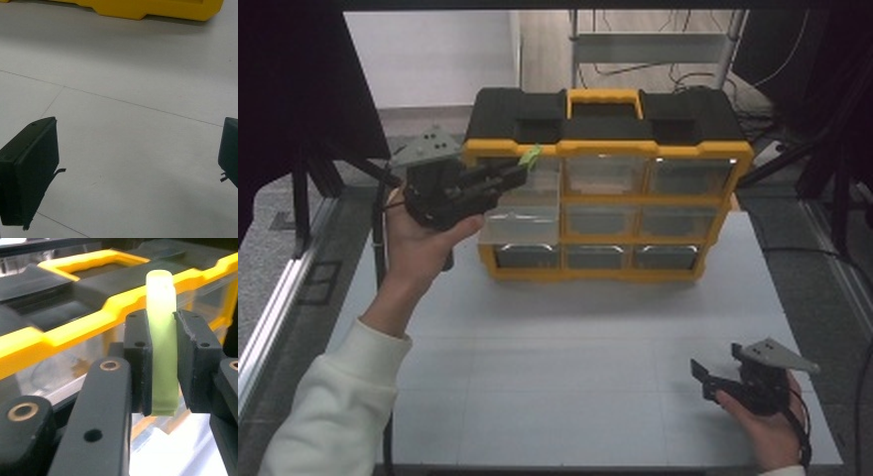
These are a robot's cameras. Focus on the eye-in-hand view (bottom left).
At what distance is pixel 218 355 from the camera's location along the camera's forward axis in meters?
0.082

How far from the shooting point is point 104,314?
7.38 inches

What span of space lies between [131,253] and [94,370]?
0.968 ft

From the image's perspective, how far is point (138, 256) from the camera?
32.2cm

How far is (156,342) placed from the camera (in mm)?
110

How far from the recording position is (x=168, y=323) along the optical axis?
4.42 inches

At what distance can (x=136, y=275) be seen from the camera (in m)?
0.239

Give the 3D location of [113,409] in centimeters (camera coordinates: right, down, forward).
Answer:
(-0.1, 1.3, 6.2)

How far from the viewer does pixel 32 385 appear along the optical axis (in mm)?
163

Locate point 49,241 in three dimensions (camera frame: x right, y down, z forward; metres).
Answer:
(-0.394, -0.658, 1.394)

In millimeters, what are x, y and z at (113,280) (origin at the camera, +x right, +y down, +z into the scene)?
(-4, -73, 228)

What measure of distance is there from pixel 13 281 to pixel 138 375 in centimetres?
19.5

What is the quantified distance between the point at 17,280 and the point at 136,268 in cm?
12.0

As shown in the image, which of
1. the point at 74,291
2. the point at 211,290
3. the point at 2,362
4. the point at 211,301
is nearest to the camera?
the point at 2,362

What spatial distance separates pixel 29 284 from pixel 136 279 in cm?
9.8

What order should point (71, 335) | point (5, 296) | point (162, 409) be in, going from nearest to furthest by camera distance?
point (162, 409) < point (71, 335) < point (5, 296)

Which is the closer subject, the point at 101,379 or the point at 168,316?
the point at 101,379

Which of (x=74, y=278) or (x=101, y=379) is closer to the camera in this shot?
(x=101, y=379)

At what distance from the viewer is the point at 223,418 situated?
7.7 centimetres

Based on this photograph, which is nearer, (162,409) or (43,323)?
(162,409)

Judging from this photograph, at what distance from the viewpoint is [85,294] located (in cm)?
21.2

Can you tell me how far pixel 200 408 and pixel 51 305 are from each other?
0.157 metres

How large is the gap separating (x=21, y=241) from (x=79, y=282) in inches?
61.20
